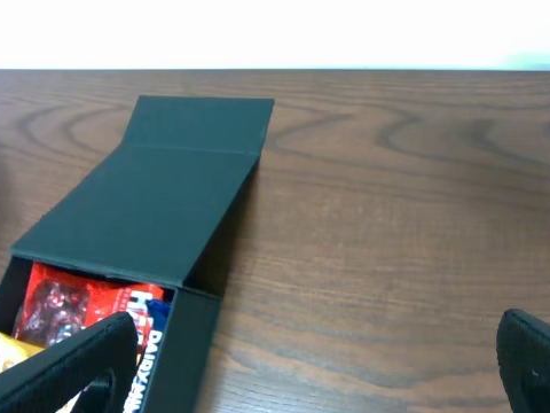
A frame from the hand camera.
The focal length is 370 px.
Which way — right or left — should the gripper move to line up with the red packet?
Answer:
left
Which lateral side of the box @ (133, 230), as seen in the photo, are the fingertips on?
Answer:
right
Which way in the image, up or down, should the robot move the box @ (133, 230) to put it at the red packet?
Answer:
down
